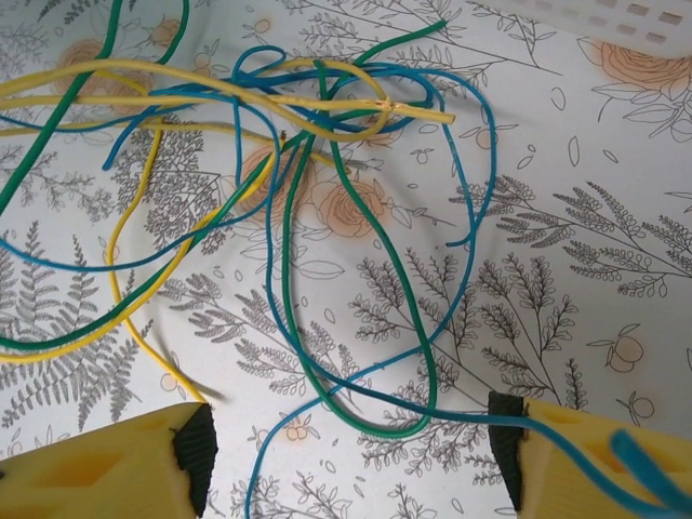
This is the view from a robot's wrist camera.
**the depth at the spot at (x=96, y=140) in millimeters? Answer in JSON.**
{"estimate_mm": 230}

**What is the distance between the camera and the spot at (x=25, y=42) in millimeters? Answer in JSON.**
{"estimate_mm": 258}

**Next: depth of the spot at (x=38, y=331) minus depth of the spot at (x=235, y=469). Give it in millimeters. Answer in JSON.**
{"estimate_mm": 37}

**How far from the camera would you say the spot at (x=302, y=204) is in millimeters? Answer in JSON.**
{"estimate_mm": 194}

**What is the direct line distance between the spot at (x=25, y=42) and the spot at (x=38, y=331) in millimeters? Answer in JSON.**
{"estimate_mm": 181}

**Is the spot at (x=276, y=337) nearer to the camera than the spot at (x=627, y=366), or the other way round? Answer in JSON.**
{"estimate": "spot at (x=627, y=366)"}

